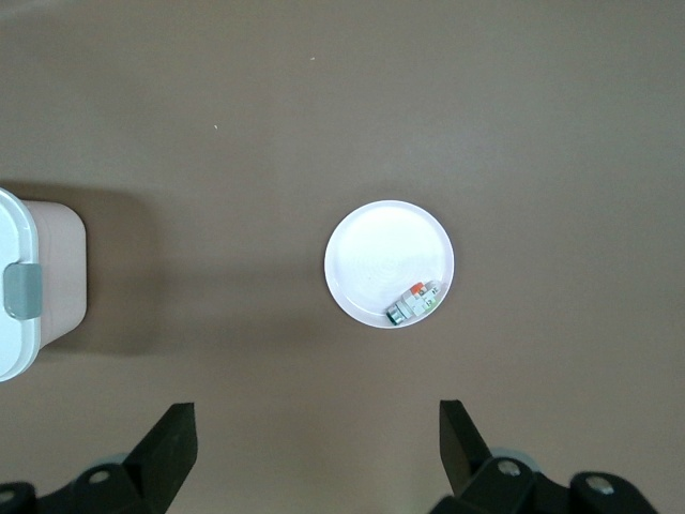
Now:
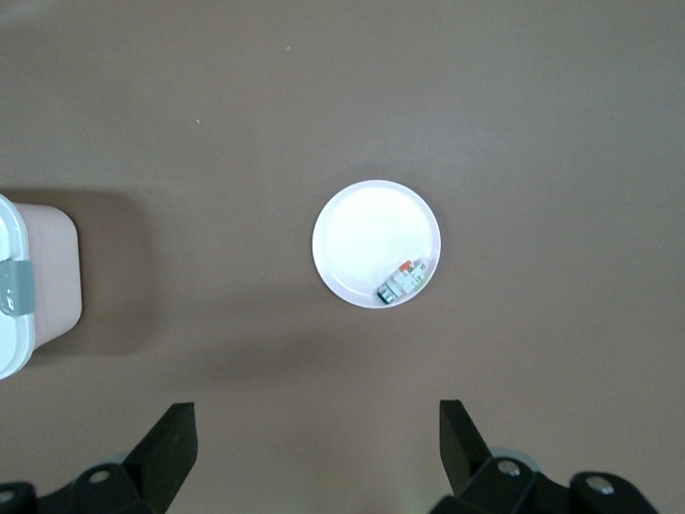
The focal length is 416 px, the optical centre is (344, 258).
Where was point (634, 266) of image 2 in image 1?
[644, 302]
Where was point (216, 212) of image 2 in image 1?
[229, 220]
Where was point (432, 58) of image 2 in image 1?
[460, 79]
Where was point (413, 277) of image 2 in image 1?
[424, 301]
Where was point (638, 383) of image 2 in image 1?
[638, 418]
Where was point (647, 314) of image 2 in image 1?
[653, 351]
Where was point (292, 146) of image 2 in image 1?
[311, 158]
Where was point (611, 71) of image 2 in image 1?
[639, 105]
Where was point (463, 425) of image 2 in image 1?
on the gripper
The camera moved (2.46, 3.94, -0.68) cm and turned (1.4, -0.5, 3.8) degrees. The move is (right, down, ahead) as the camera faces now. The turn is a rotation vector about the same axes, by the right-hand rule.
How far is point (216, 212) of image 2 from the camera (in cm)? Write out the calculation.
Match in image 1: (229, 220)
Lens distortion: small
Corrected for the turn = (229, 220) rotated by (-1.4, 0.5, -3.8) degrees = (231, 238)
Disparity in y = 238 - 212 = 26 px
Pixels from centre = 238 - 258 = -20 px
Depth = (focal length × move down - pixels from centre × move ahead) / disparity = (416 × 3.94 - (-20) × (-0.68)) / 26 = (1639.04 - 13.6) / 26 = 1625.44 / 26 = 62.5 cm
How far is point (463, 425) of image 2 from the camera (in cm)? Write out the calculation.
Match in image 1: it moves with the camera, so can't triangulate
Depth by eye ≈ 12.6 cm
